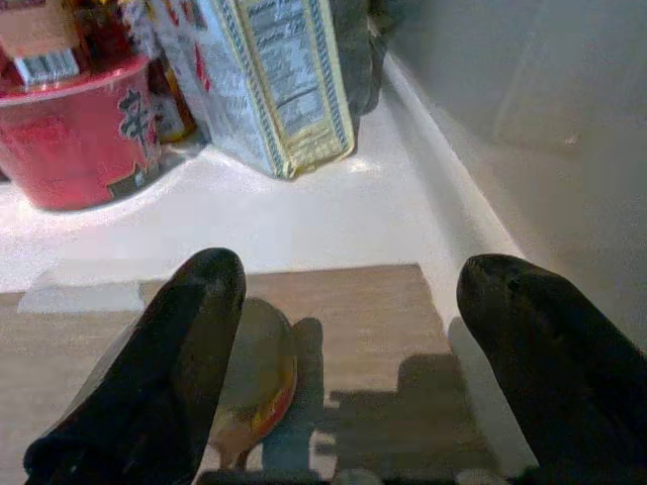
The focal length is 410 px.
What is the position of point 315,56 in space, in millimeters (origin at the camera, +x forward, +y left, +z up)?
(270, 4, 121)

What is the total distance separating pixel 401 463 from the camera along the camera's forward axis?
0.13 meters

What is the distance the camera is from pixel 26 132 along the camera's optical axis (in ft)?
0.83

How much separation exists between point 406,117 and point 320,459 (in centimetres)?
25.5

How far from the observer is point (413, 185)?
0.27 metres

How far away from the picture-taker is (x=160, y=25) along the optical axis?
30.1 centimetres

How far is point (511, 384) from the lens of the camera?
0.276 ft

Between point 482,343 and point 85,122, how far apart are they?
269 mm

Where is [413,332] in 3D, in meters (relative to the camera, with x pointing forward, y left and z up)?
(0.170, -0.038, -0.039)

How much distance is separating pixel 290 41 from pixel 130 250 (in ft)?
0.54

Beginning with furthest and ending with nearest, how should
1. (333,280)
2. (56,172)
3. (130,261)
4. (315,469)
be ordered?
1. (56,172)
2. (130,261)
3. (333,280)
4. (315,469)

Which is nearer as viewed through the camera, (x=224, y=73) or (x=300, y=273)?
(x=300, y=273)

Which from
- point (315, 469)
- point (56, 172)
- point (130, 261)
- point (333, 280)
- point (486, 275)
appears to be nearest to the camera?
point (486, 275)

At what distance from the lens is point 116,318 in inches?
7.74

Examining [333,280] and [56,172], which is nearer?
[333,280]

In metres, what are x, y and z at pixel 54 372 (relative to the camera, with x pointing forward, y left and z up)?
(0.174, 0.115, -0.058)

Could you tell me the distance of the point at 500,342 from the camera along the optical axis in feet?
0.28

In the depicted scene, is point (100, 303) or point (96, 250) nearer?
point (100, 303)

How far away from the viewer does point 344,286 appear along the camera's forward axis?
7.76 inches

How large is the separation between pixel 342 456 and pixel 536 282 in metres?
0.09

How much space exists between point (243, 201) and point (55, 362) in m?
0.14

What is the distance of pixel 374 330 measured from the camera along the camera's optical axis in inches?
6.80

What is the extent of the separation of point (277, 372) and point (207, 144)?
0.881ft
